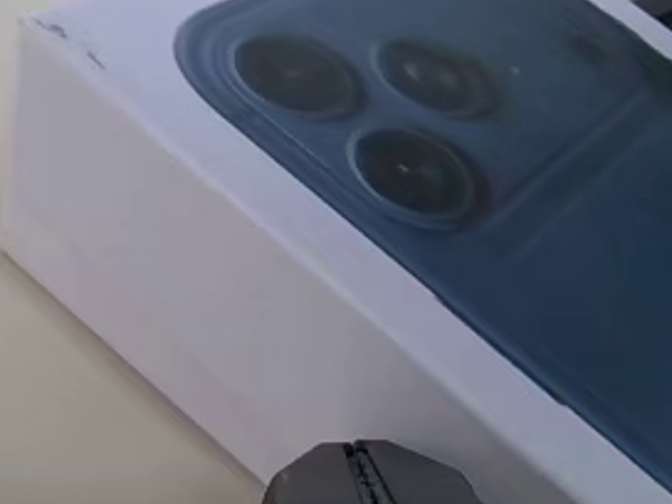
What's the range from the camera to the surface at (616, 379), in cm?
10.3

Of the surface at (628, 124) and the surface at (339, 238), which lies nearer to the camera?
surface at (339, 238)

If I'm looking through this camera, how far away is the surface at (85, 379), in cm?
13.5

Depth of the surface at (478, 319) from the viewer, in cm?
10.3

What's the range from the camera to the surface at (127, 371), in cm?
13.9

